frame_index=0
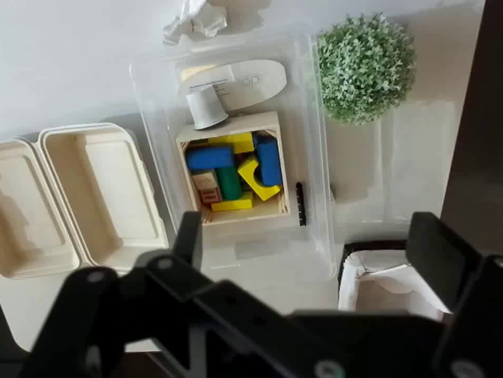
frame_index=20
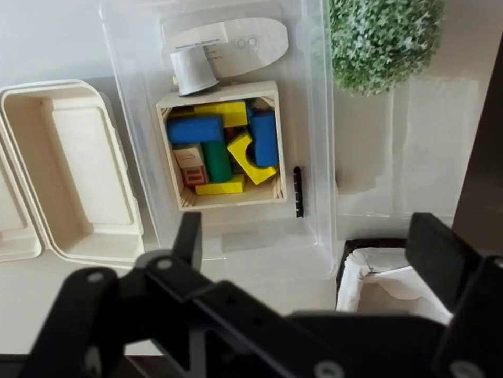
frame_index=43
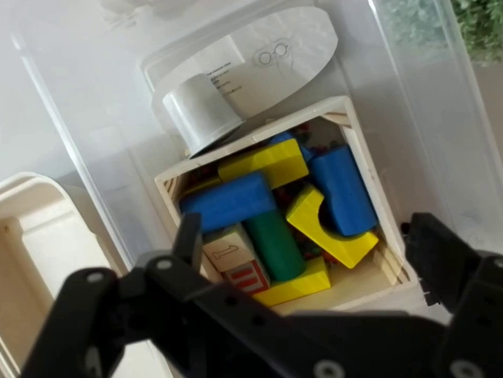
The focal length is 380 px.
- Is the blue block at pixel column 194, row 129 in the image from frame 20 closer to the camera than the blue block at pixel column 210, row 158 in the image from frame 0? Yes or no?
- Yes
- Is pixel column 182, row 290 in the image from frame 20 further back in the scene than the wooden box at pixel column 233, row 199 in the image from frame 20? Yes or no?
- No
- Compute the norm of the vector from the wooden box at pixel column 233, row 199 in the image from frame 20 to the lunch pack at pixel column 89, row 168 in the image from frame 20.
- 8 inches
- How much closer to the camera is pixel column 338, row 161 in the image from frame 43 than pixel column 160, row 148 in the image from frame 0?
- 8 inches
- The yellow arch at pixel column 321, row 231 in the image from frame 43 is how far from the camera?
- 11 inches
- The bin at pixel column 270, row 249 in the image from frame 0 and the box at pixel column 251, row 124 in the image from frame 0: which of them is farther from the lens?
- The bin
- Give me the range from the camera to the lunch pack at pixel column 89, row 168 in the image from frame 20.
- 20 inches
